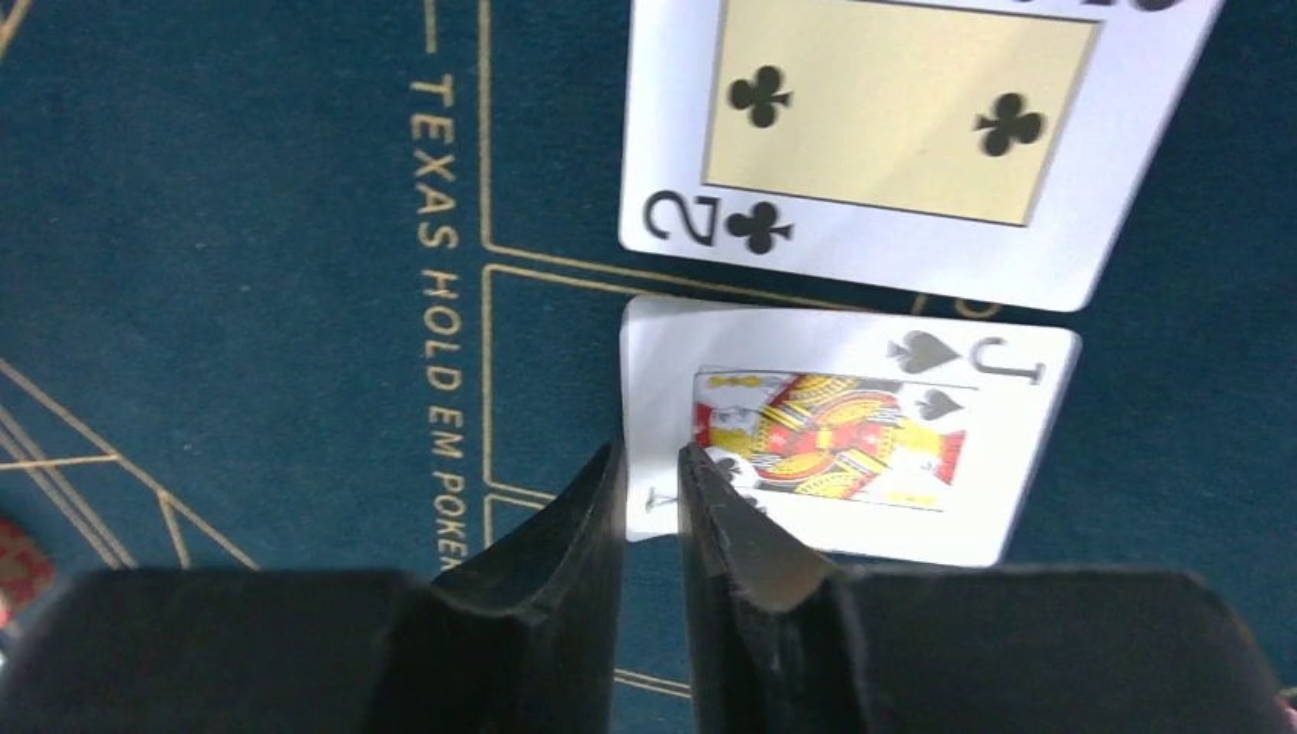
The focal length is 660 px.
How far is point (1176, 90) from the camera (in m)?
0.104
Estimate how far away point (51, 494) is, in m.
0.203
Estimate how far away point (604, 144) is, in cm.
12.3
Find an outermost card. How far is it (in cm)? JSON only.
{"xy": [884, 144], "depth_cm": 11.5}
